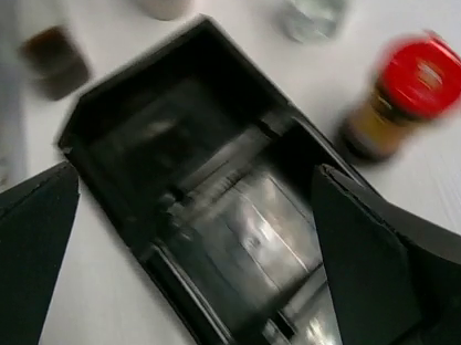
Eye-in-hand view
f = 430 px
Operator: Jaw opening for the red lid at (425, 76)? Reply in plain English.
Robot: The width across the red lid at (425, 76) works out to 58 mm.
Operator: Checking: how far is the red lid at (425, 76) from my camera right now? Reply in plain English.
Robot: The picture puts the red lid at (425, 76) at a depth of 317 mm.
